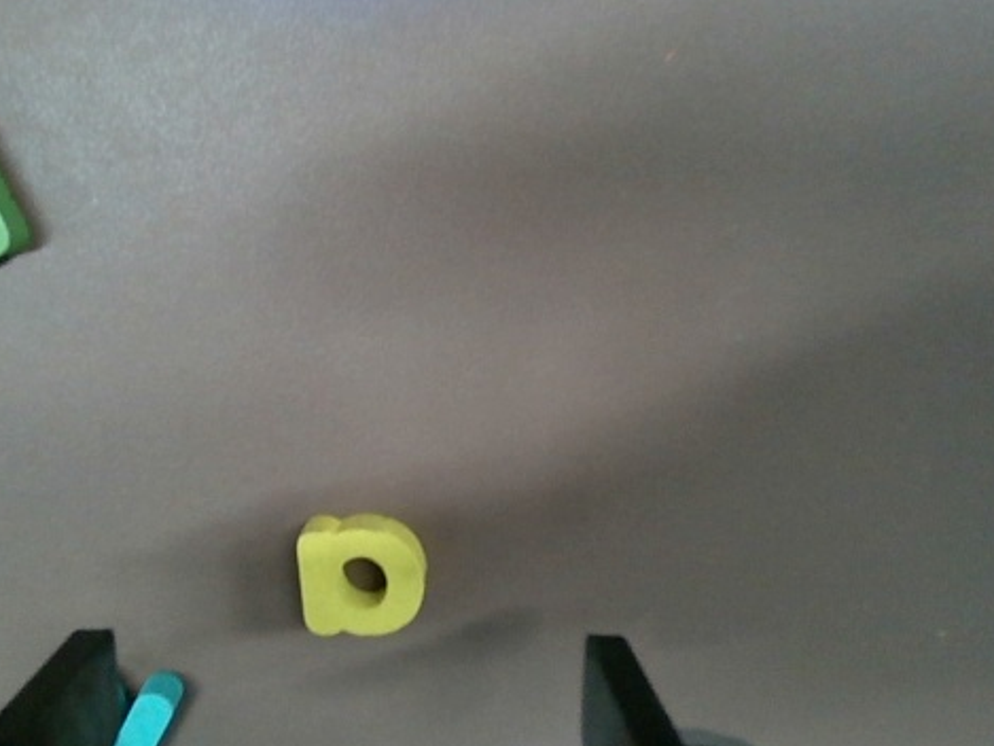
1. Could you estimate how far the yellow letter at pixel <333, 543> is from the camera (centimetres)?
16 centimetres
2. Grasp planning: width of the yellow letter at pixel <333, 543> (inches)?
1 inch
